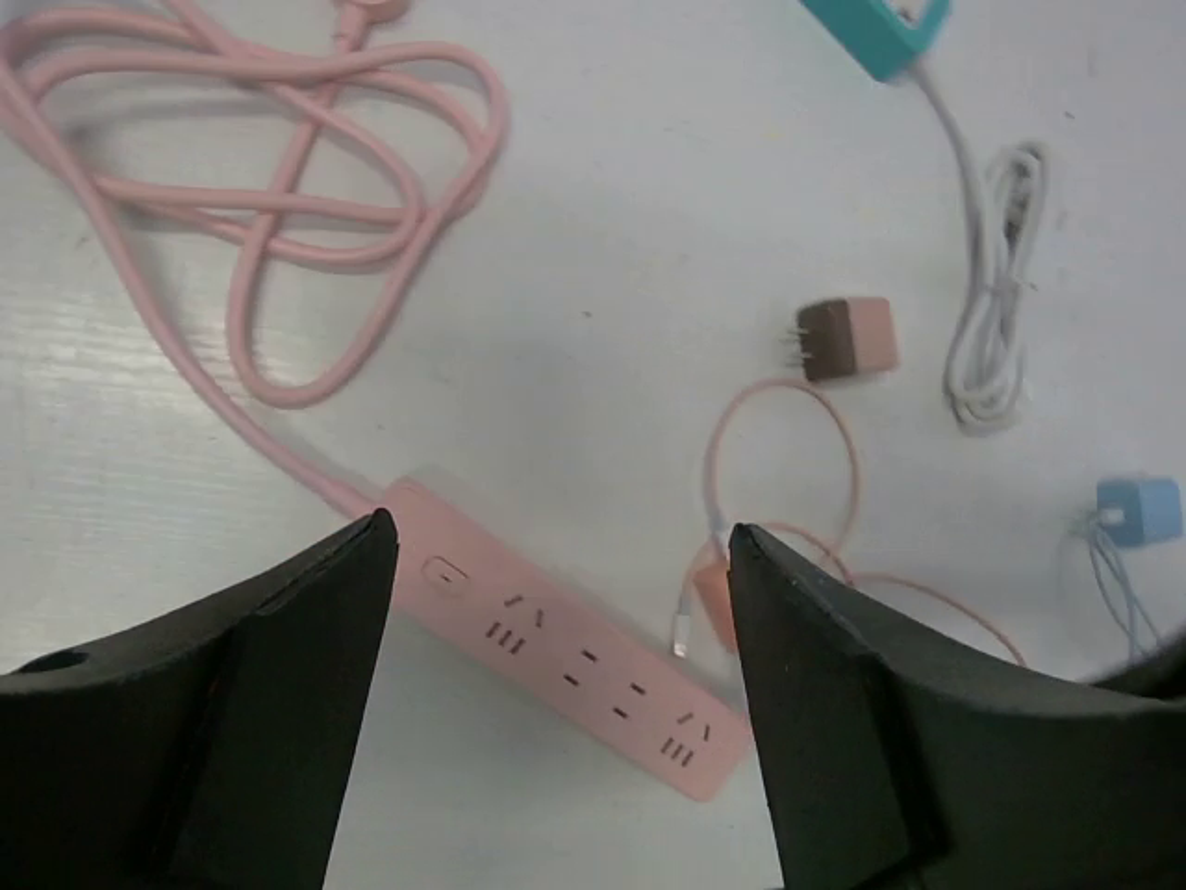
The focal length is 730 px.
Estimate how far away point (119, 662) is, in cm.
7.4
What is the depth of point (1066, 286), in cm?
48.1
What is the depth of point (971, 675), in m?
0.07
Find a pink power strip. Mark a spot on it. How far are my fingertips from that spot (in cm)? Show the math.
Where the fingertips would meet: pixel (561, 536), depth ~ 14.9 cm
Pink power strip: pixel (464, 583), depth ~ 29.3 cm
Forward = object depth - fingertip depth = 29.3 - 14.9 = 14.4 cm
Right of the fingertips ~ -4.5 cm
Down from the fingertips ~ 3.6 cm
Distance = sqrt(forward**2 + right**2 + down**2) = sqrt(14.4**2 + (-4.5)**2 + 3.6**2) = 15.5 cm
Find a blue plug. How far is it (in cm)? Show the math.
Pixel: (1138, 508)
Edges: (1138, 477), (1142, 543)
Apparent size = sqrt((1142 - 1138)**2 + (543 - 477)**2) = 66 px
True size ~ 4.3 cm
Depth = focal length * true size / apparent size = 730 * 4.3 / 66 = 47.6 cm
